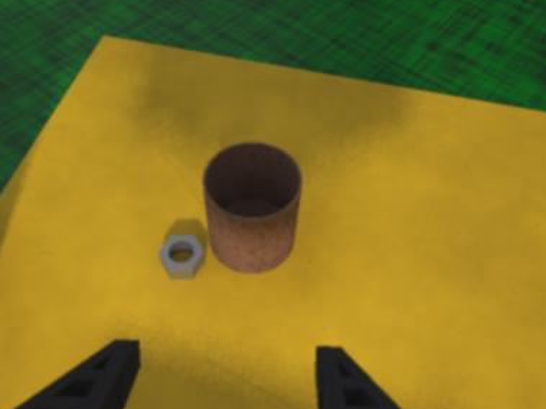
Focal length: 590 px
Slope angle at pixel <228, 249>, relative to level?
89°.

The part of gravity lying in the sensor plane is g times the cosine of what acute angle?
54°.

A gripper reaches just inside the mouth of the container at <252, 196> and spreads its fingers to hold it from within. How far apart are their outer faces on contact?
1.4 in.

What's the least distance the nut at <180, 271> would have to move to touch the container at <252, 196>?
0.2 in.

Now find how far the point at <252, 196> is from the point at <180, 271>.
1.9 in.

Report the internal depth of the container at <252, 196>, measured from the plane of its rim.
1.5 in.

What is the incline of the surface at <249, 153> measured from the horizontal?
89°.

